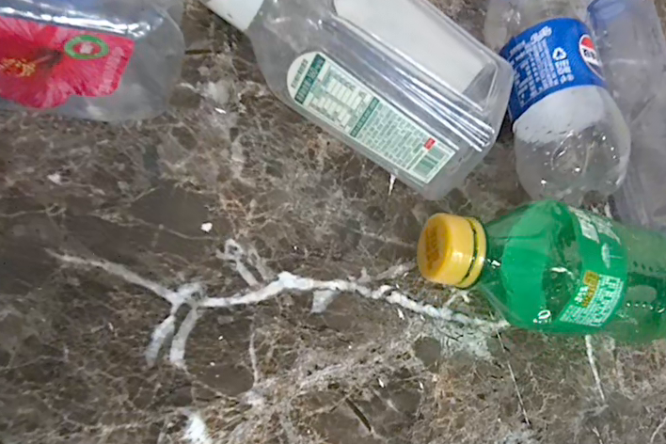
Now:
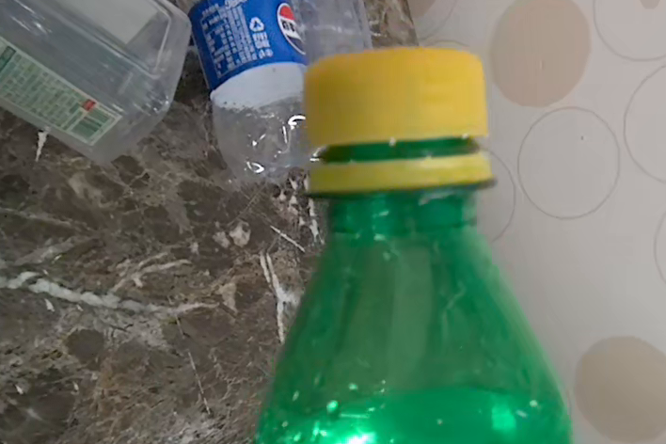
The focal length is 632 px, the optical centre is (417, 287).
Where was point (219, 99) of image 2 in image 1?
[522, 132]
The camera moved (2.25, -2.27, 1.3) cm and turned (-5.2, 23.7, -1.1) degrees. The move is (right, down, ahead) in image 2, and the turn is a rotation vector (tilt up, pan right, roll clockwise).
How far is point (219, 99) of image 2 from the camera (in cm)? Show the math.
Same point in image 1: (522, 132)
Lens distortion: small, but non-square pixels can throw off triangulation
Estimated depth ≈ 33.5 cm
